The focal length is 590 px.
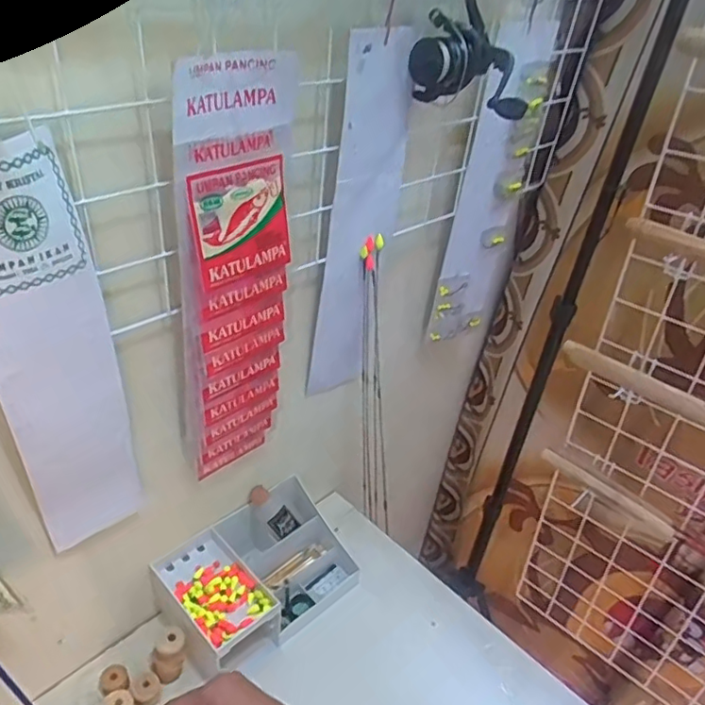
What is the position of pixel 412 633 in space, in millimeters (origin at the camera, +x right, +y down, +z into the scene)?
(77, 359, 745)

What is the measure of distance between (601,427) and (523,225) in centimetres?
33.5

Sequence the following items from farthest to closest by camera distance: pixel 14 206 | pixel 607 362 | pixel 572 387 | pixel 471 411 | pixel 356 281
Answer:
pixel 471 411 > pixel 572 387 > pixel 607 362 > pixel 356 281 > pixel 14 206

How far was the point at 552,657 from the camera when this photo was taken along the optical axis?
1206mm

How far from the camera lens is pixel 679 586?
0.864 meters

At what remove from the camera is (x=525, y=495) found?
3.645 feet

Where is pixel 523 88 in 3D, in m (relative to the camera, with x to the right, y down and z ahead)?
(0.197, -0.305, 0.710)

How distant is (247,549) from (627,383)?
55.3 cm

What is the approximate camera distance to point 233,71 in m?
0.461

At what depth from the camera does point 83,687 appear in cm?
66.8

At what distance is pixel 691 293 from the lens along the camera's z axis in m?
0.783

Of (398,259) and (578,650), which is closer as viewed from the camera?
(398,259)

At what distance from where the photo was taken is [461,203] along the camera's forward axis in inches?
30.42

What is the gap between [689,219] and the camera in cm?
65.1

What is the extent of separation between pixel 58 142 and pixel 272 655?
1.997ft

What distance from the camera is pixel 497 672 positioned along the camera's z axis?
2.339 feet

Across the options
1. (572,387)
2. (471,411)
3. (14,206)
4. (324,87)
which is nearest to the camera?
(14,206)

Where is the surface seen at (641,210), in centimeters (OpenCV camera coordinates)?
(32.6, -15.9, 69.5)

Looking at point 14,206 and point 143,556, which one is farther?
point 143,556

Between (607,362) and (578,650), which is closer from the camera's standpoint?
(607,362)

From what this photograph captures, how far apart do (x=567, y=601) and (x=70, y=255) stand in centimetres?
95.6

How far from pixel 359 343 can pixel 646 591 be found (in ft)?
1.947
